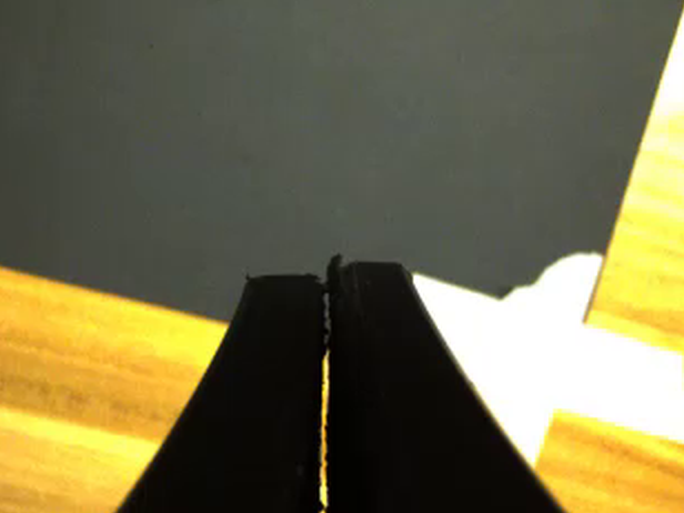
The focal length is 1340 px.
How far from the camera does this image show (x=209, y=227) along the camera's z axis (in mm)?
416

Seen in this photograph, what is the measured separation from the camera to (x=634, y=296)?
461mm

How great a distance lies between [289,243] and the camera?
1.382 ft

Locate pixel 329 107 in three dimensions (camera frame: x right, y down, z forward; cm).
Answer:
(-0.4, -4.6, 41.9)

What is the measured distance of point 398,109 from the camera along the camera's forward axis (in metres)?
0.423

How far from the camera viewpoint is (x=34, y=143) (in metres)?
0.401

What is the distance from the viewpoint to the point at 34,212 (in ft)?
1.326

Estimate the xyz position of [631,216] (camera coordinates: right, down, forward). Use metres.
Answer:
(0.098, -0.014, 0.457)

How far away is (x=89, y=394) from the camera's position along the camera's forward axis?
420 millimetres

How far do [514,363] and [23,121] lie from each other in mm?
174

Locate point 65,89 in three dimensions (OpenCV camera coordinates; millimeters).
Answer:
(-83, -50, 401)

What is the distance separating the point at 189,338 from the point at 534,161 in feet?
0.405

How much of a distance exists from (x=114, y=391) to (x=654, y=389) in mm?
182

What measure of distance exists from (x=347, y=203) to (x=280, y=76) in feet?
0.148

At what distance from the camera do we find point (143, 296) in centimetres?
41.6

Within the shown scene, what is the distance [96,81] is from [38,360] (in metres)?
0.088

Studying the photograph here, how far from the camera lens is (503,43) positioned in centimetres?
42.7

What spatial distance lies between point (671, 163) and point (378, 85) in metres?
0.109
